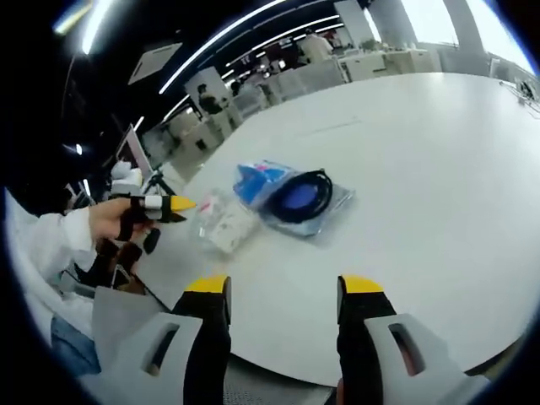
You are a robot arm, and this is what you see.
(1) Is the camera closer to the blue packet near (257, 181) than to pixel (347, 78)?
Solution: yes
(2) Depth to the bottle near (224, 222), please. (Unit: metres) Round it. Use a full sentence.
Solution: The camera is separated from the bottle near (224, 222) by 0.29 metres.
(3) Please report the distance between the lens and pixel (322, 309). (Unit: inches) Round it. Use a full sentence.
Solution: The distance between the lens and pixel (322, 309) is 7 inches.
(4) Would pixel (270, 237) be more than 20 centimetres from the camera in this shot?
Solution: yes
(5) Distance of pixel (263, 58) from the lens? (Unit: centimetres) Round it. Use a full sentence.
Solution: From the viewpoint of this photo, pixel (263, 58) is 272 centimetres away.
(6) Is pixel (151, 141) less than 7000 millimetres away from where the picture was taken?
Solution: yes
